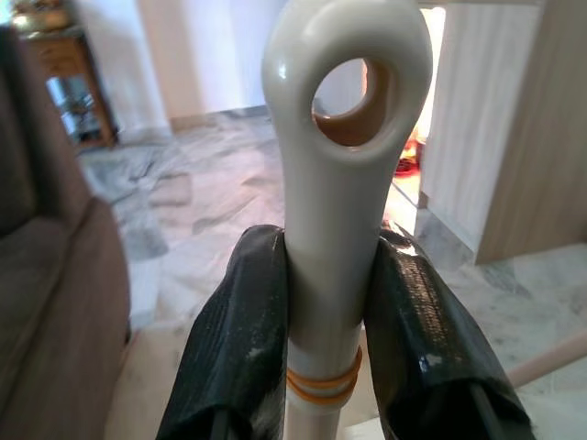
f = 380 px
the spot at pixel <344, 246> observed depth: 2.9in
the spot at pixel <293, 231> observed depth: 3.0in
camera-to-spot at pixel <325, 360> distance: 3.8in
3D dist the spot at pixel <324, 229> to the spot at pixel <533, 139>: 47.5in
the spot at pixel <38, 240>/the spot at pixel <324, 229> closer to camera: The spot at pixel <324, 229>
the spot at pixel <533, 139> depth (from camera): 41.6in
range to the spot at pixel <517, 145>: 41.6in
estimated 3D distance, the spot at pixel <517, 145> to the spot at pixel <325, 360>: 45.9in
